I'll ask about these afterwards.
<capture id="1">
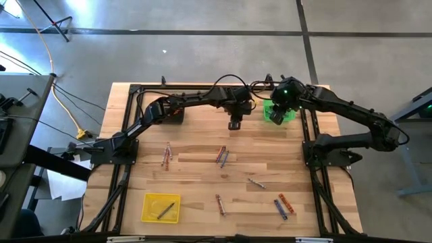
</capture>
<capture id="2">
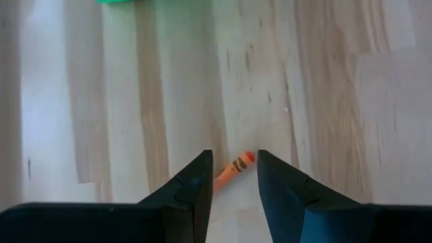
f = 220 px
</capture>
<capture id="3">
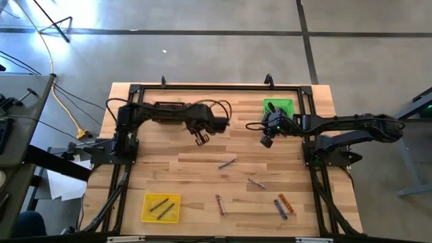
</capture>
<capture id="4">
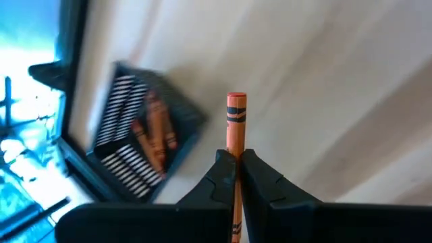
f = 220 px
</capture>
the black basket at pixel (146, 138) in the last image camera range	30.0 centimetres
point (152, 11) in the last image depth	23.7 centimetres
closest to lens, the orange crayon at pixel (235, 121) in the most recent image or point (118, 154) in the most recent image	the orange crayon at pixel (235, 121) in the most recent image
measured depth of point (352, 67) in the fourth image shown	17.0 centimetres
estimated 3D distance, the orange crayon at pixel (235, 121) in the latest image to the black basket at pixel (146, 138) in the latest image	23.4 centimetres
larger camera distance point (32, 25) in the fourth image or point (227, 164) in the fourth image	point (32, 25) in the fourth image
